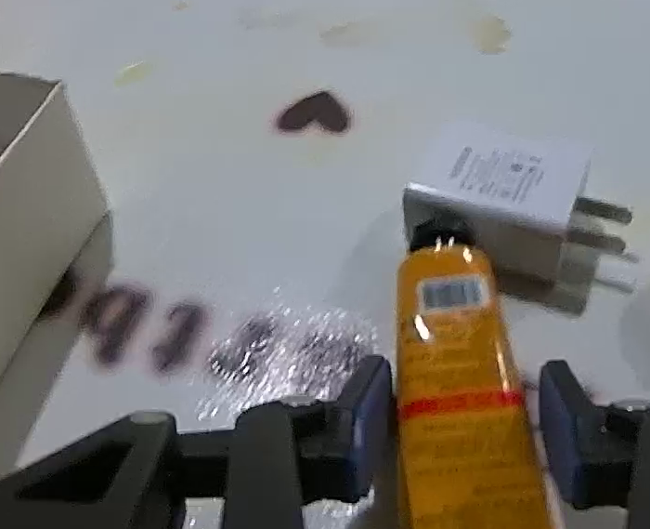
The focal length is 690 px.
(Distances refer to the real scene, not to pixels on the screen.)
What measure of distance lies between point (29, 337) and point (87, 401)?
0.033 m

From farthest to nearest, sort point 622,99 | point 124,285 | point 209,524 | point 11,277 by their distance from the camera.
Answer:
point 622,99 → point 124,285 → point 11,277 → point 209,524

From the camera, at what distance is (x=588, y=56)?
25.7cm

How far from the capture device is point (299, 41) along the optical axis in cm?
28.8

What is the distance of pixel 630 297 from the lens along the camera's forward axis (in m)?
0.181

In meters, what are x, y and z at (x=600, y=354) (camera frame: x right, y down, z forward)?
(0.071, 0.025, 0.171)

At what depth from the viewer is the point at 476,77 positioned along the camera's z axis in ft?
0.836

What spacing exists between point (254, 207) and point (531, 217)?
0.300 ft

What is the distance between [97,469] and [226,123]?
18.6cm

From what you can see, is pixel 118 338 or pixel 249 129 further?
pixel 249 129

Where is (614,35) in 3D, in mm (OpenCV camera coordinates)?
(122, -98, 266)

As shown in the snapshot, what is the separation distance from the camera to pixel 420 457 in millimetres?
121

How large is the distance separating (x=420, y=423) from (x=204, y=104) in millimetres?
178

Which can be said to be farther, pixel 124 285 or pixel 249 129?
pixel 249 129

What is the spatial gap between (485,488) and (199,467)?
2.00 inches

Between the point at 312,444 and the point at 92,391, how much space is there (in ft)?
0.352

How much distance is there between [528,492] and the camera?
0.112m

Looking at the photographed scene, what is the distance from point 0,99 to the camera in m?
0.209

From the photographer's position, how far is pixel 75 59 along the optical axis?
0.997ft

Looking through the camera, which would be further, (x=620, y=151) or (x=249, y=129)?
(x=249, y=129)

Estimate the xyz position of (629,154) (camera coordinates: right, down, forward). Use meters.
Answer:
(0.103, -0.037, 0.217)

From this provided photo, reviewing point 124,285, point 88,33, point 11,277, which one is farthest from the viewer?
point 88,33

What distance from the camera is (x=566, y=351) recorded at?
173 mm
